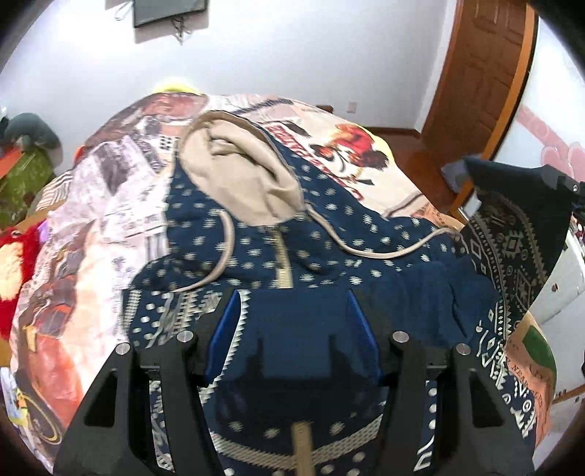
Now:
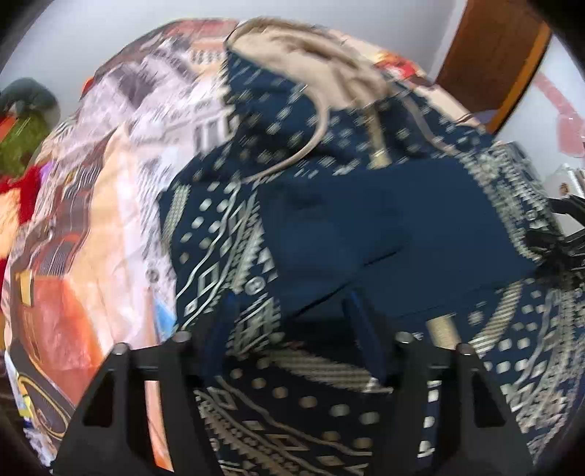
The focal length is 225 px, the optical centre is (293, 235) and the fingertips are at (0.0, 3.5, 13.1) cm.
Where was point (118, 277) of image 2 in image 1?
[96, 345]
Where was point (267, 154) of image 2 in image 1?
[190, 273]
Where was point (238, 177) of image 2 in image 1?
[173, 287]
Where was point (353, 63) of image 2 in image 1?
[273, 172]
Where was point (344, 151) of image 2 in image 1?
[249, 273]
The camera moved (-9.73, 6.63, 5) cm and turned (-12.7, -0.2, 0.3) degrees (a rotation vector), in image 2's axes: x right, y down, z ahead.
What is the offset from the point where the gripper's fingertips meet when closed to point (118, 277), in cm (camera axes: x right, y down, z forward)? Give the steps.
Match in image 1: (96, 345)
Lens distortion: too large to triangulate
Estimated depth ≈ 17.1 cm
Right of the camera ≈ -17.4 cm
Down from the camera ≈ 4.2 cm
From the fingertips = (right, down, depth) - fingertips = (-17.4, 4.2, 17.1) - (0.0, 3.5, 13.1) = (-17.4, 0.7, 4.0) cm
If I closed now, would that point be between the fingertips? no
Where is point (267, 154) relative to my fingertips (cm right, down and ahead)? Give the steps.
Match in image 1: (190, 273)
Lens distortion: too large to triangulate
Estimated depth ≈ 20.1 cm
Right of the camera ≈ -2.5 cm
Down from the camera ≈ -7.7 cm
From the fingertips = (right, down, depth) - fingertips = (-2.5, -7.7, 20.1) - (0.0, 3.5, 13.1) = (-2.5, -11.2, 7.0) cm
If I closed now, would that point be between the fingertips? no
